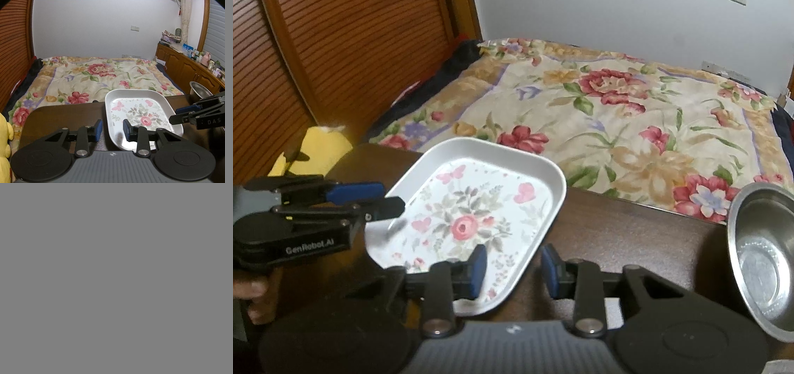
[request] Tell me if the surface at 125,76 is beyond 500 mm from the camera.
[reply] Yep
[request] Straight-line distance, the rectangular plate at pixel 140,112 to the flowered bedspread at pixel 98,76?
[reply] 702 mm
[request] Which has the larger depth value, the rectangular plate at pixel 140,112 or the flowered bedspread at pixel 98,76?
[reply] The flowered bedspread
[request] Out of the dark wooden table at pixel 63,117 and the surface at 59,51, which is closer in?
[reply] The dark wooden table at pixel 63,117
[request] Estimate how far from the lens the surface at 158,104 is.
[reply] 248 mm
